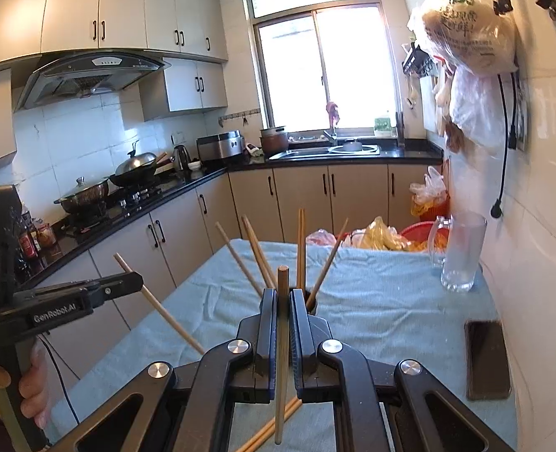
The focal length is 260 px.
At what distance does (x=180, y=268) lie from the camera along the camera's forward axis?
1.39 meters

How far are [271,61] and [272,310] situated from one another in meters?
2.37

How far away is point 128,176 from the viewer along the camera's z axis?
127.9 centimetres

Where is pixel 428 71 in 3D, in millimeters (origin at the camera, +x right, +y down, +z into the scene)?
(908, -940, 1133)

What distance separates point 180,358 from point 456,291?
0.55 meters

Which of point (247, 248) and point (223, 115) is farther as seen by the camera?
point (223, 115)

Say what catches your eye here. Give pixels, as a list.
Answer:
- single stick [281, 358]

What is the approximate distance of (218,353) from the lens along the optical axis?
73mm

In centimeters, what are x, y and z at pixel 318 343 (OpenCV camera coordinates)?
(1.4, 4.2, 8.3)

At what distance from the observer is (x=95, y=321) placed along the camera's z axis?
2.826ft

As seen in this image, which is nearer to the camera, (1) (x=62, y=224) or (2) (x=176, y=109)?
(1) (x=62, y=224)

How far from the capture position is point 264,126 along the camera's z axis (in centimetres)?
212.2

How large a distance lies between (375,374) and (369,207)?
1.55 meters

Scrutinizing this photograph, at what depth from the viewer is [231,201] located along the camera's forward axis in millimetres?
1870

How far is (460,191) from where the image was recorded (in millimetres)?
904

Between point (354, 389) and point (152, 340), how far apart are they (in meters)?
0.48

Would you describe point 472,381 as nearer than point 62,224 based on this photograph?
Yes

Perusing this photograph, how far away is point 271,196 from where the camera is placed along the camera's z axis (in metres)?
1.75
